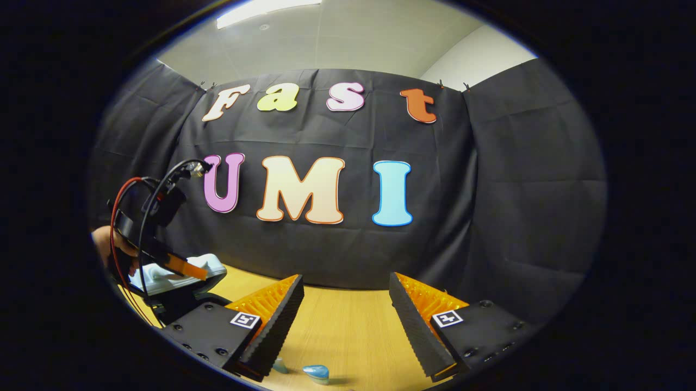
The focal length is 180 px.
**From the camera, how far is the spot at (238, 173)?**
The depth is 0.653 meters.

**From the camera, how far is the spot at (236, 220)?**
The depth is 0.662 meters.

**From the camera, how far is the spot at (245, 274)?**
The depth is 0.670 meters.

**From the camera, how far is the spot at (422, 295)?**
The depth is 0.097 meters.

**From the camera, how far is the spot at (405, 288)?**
The depth is 0.112 meters.

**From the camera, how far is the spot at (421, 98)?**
The depth is 0.768 meters.

